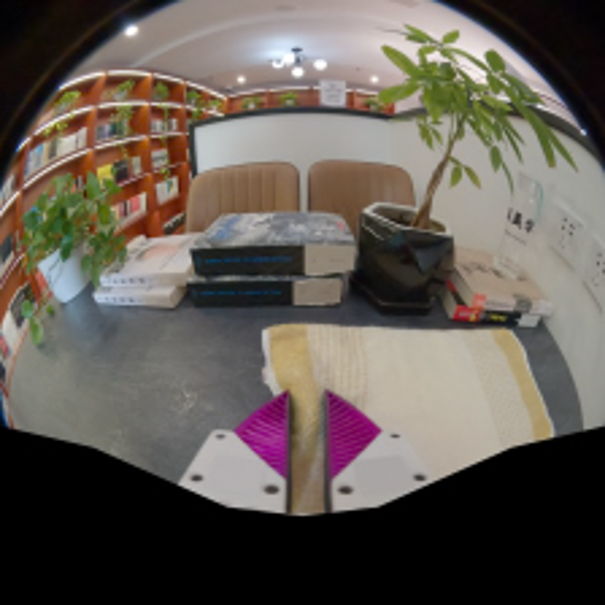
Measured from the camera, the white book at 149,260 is 13.1 in away.
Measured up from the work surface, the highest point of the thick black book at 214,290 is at 1.5 in.
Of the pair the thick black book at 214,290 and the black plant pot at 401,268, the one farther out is the thick black book.
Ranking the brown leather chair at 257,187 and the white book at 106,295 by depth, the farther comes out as the brown leather chair.
